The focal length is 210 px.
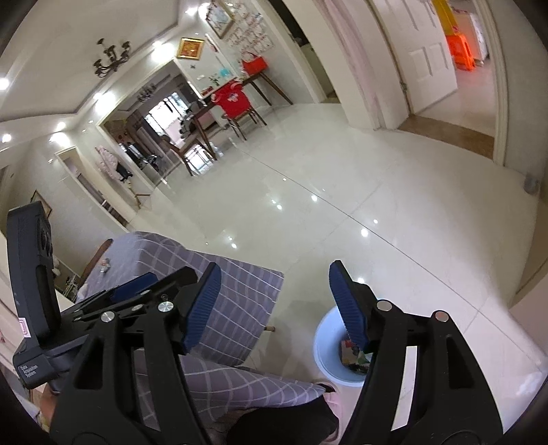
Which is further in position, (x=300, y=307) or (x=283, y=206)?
(x=283, y=206)

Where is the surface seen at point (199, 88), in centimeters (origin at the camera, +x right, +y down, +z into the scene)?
(-154.0, -250.0, 357.2)

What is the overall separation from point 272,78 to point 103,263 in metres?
3.144

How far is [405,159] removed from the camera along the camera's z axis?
1043mm

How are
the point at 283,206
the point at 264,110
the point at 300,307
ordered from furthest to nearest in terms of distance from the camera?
the point at 264,110 → the point at 283,206 → the point at 300,307

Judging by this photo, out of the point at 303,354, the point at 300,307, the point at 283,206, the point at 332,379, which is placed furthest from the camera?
the point at 283,206

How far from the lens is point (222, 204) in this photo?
1784 mm

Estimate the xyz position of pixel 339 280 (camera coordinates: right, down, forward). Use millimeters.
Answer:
(33, 36, 101)

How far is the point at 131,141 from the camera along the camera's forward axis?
4069 mm

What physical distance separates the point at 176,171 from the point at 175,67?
2.577 meters

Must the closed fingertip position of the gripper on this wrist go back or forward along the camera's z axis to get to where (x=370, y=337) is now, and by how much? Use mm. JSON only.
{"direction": "back", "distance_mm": 66}

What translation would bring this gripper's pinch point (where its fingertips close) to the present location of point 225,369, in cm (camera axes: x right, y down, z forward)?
(-7.5, 19.6, 11.2)

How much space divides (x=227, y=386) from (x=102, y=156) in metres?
4.497

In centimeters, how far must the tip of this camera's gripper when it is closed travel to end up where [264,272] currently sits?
44.1

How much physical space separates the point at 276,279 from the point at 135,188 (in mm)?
4334

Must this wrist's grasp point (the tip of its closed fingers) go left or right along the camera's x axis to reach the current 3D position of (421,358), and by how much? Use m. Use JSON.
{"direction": "right", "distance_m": 0.056}

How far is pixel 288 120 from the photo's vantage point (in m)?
2.438

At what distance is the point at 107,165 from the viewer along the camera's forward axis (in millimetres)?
3085

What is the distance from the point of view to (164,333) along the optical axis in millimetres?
59

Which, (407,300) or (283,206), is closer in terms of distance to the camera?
(407,300)

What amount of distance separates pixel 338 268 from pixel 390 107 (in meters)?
1.533

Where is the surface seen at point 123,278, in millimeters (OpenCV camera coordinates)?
(-257, 114, 279)

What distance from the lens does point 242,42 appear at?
2399 millimetres

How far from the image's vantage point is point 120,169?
3.310 meters

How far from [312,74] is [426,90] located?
145.5 centimetres

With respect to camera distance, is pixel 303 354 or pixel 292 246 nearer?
pixel 303 354

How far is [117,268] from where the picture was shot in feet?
1.065
